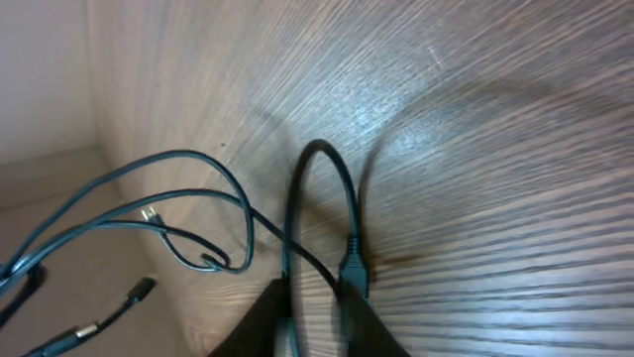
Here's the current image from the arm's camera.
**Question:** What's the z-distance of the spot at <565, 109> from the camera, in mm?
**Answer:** 111 millimetres.

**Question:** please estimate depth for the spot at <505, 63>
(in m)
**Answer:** 0.120 metres.

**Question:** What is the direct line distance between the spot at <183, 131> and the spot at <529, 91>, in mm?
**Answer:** 356 millimetres.

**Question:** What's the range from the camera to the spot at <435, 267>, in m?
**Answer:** 0.175 metres.

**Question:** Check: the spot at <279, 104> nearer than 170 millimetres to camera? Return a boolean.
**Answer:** False

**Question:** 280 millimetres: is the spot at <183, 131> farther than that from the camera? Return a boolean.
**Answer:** True

